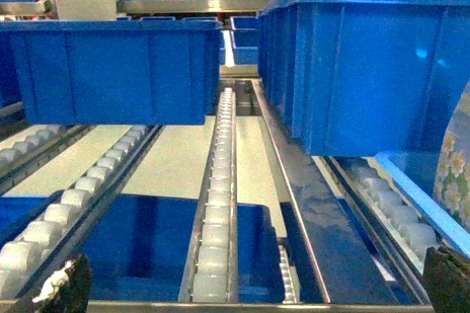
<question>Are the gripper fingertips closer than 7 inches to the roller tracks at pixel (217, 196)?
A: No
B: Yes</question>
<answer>A</answer>
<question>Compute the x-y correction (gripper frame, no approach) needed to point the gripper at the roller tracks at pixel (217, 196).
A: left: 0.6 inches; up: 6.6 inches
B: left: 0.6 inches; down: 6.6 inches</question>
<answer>B</answer>
